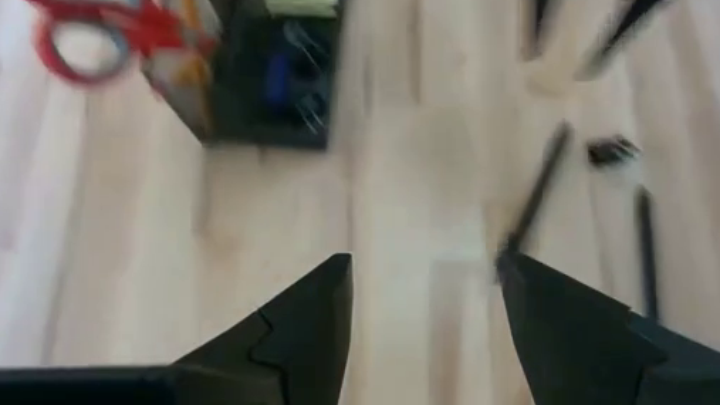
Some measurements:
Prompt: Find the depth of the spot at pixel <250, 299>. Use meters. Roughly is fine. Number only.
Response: 0.34

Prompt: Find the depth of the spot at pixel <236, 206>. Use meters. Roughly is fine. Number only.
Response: 0.36

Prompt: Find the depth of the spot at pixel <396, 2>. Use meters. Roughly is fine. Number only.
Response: 0.41

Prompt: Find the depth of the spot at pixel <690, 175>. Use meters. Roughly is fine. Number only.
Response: 0.35

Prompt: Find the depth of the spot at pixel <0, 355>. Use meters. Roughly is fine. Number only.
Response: 0.33

